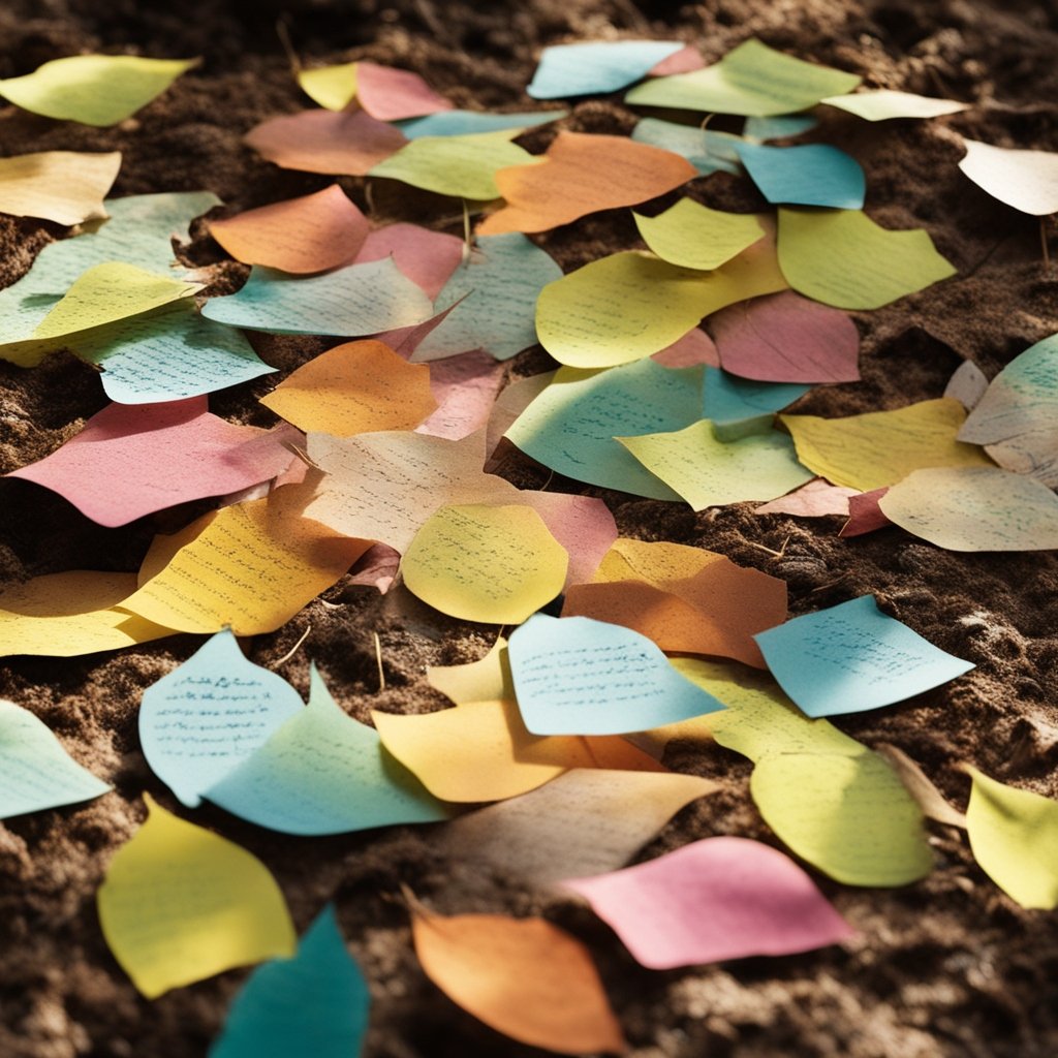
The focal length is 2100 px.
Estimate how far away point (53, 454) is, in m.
0.751
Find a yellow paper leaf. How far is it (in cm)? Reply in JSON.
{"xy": [882, 443], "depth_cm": 78.8}
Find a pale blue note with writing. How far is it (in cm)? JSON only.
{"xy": [324, 778], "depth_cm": 64.7}
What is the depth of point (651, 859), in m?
0.634
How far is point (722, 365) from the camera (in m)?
0.820
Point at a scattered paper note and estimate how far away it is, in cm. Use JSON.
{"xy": [188, 906], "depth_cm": 61.1}
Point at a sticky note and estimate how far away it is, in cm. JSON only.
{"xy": [156, 460], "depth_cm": 75.0}
